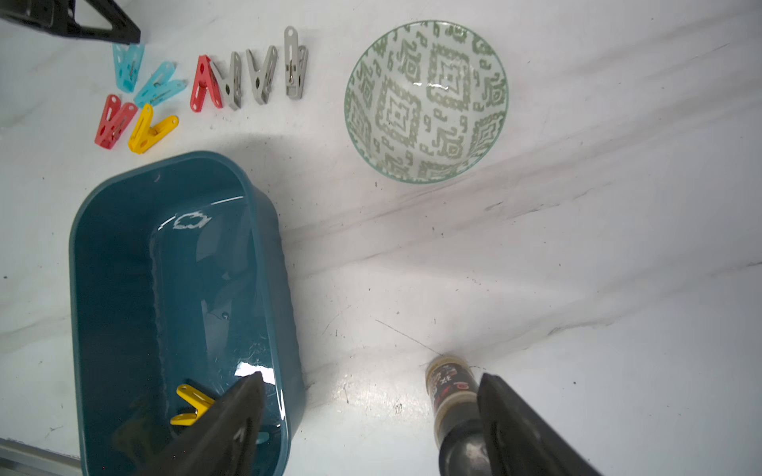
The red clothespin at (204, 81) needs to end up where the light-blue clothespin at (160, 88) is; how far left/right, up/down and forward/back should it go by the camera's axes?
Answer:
Left: 5.4 centimetres, down: 0.2 centimetres, forward: 0.7 centimetres.
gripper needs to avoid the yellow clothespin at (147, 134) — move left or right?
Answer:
Right.
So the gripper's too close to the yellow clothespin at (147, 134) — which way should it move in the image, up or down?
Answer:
Down.
